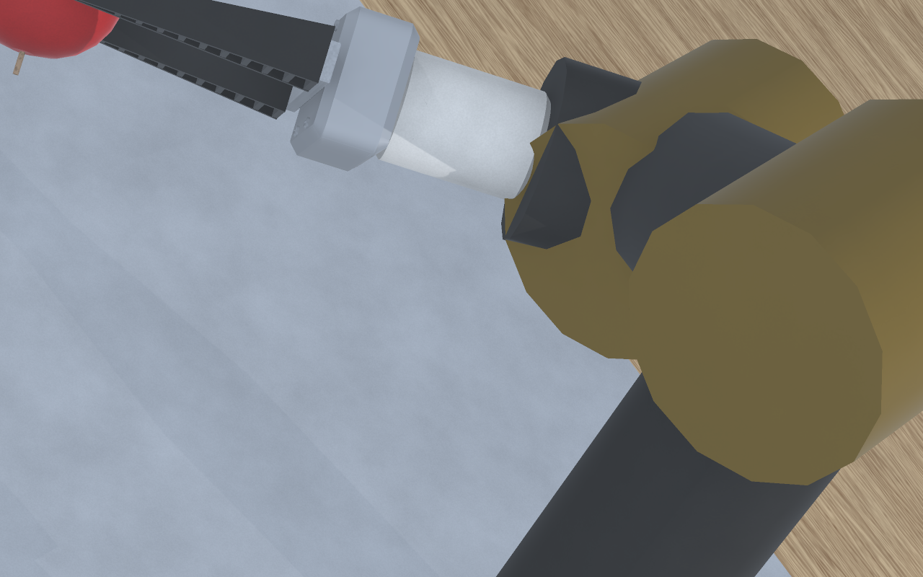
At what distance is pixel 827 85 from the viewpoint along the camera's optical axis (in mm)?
3559

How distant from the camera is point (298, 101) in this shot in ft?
5.079

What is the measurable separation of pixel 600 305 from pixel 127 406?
32.7cm

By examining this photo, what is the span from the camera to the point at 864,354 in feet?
4.058

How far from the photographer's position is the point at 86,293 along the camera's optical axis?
1789mm

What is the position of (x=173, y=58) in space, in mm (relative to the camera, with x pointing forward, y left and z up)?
(1557, 127, 101)

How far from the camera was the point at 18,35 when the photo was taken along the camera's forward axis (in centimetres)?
149.1

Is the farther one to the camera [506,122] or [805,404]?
[506,122]

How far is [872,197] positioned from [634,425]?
146 millimetres

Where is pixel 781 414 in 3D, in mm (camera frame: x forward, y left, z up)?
(1270, -115, -45)

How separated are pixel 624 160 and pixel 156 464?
0.364 meters

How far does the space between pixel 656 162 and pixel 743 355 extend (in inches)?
8.14

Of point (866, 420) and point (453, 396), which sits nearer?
point (866, 420)

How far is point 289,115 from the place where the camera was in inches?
76.31

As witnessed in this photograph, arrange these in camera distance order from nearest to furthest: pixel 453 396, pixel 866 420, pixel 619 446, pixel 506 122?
pixel 866 420 < pixel 619 446 < pixel 506 122 < pixel 453 396

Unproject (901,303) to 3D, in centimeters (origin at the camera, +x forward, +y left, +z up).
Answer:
(124.4, -15.5, -0.5)

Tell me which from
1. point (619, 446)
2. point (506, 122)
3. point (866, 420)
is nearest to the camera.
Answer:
point (866, 420)

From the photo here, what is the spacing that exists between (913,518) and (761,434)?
1.989m

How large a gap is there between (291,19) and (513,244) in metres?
0.155

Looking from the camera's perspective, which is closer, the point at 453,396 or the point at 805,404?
the point at 805,404

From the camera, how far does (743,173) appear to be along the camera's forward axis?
1.357m

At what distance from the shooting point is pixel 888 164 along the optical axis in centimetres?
128.2

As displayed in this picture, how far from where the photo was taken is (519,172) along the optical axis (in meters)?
1.523
